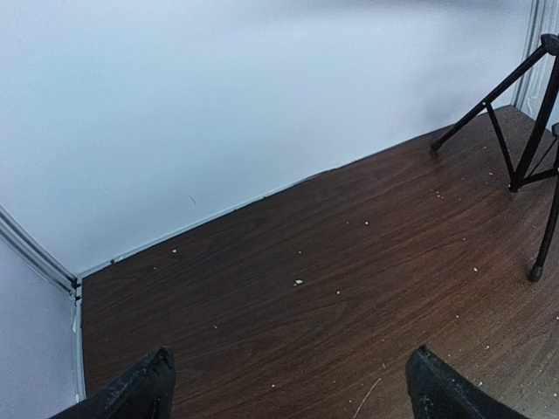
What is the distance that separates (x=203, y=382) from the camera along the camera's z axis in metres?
0.31

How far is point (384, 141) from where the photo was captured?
1.775ft

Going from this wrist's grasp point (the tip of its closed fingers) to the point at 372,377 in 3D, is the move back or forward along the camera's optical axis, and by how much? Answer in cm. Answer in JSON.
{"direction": "forward", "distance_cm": 19.7}

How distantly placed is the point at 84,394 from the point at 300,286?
364mm

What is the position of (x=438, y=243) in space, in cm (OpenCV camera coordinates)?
(21.8, 3.7, 38.9)

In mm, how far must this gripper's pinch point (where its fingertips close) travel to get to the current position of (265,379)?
256

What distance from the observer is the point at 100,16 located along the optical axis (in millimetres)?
238

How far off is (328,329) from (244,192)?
27.1 centimetres

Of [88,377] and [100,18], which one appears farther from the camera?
[88,377]

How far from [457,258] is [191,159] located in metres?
0.41

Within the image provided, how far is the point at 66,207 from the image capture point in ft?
1.23

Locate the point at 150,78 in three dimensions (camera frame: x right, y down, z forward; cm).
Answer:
(-17.5, -17.9, 31.8)

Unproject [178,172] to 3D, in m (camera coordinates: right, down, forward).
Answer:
(-0.167, -0.070, 0.425)

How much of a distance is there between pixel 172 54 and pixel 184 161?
0.16 meters

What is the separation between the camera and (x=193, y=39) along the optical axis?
1.010 ft

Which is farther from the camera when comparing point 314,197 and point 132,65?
point 314,197

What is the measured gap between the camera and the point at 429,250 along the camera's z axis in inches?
15.18

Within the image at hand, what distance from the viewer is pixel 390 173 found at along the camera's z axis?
1.627 feet

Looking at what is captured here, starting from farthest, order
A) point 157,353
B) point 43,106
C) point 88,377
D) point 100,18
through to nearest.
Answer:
point 88,377
point 43,106
point 100,18
point 157,353

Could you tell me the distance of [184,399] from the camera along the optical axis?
0.980 ft

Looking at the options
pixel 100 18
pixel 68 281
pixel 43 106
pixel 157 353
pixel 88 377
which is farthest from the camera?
pixel 68 281

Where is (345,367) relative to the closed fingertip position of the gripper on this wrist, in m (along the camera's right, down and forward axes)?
(0.065, 0.120, 0.210)

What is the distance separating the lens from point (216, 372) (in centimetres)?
32.0

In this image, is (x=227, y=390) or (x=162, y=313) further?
(x=162, y=313)

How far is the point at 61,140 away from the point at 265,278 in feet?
1.15

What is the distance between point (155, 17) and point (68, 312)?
1.674ft

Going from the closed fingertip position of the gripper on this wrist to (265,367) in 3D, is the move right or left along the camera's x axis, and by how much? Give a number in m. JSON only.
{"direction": "left", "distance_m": 0.028}
